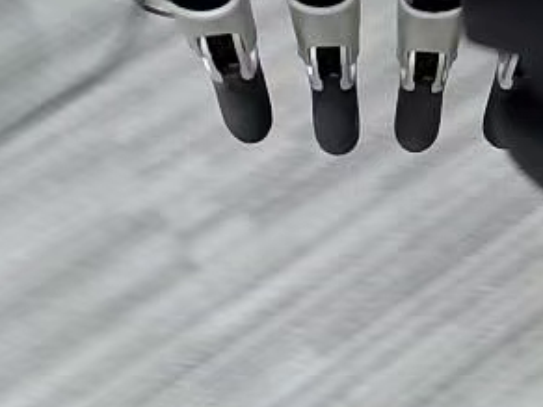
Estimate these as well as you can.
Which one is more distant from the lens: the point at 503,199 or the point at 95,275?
the point at 95,275

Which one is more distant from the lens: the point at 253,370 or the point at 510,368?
the point at 253,370

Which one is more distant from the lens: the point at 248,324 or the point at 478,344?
the point at 248,324

